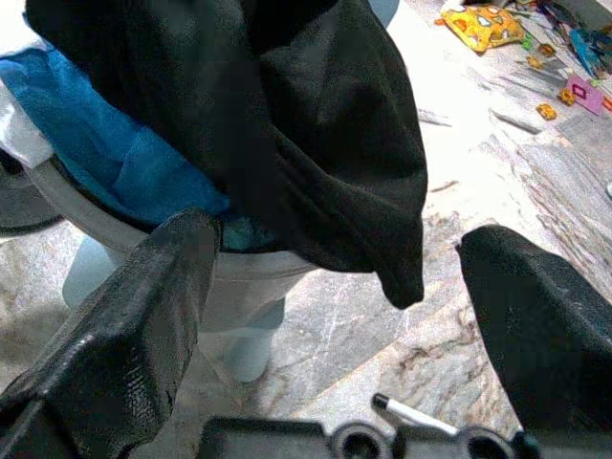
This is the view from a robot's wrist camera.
1. Could you tell me how far apart pixel 486,300 and the garment at pixel 382,190 really are?
~182 millimetres
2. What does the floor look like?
It is a pale, marble-patterned floor with grey and brownish veins.
3. Along the viewing direction, how far away is pixel 89,120?
I'd say 264 millimetres.
4. What is the distance between the camera and the garment at pixel 382,190?
It's about 270 millimetres away.
5. Looking at this photo, is pixel 31,334 farther from the camera than pixel 516,293?
Yes
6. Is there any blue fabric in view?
Yes, there is.
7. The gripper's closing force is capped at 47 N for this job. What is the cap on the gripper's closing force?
47 N
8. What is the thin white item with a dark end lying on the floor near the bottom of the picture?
A pen or marker
